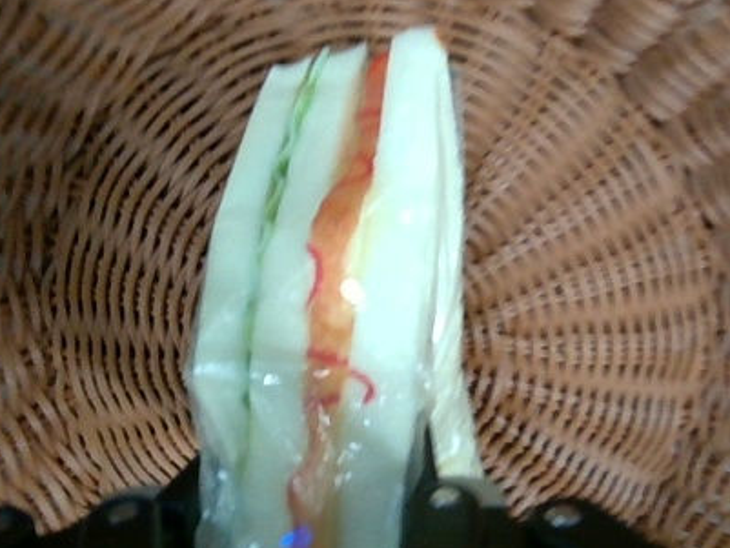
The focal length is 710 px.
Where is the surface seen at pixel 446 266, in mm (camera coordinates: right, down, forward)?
(18, -2, 155)

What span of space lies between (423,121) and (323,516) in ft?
0.284

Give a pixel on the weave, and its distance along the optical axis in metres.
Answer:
[665, 261], 0.213 metres

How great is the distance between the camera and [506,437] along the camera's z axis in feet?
0.759

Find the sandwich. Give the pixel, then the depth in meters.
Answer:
(323, 390), 0.140 meters

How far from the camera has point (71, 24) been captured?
0.192m

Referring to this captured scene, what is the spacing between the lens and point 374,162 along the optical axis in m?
0.156

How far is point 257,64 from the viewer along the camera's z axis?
8.34 inches

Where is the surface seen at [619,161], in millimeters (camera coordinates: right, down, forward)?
(77, -34, 207)

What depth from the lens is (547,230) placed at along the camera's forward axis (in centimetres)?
21.4

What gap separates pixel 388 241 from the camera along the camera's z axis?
14.9 cm

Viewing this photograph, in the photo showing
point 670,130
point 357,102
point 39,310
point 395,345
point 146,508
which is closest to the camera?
point 146,508

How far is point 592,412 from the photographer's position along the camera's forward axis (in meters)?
0.225

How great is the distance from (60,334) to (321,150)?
131 millimetres

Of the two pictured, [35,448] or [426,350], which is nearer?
[426,350]

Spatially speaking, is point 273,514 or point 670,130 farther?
point 670,130

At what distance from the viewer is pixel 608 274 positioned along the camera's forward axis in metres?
0.215

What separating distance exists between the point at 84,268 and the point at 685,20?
194 mm

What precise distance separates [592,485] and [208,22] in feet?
0.624
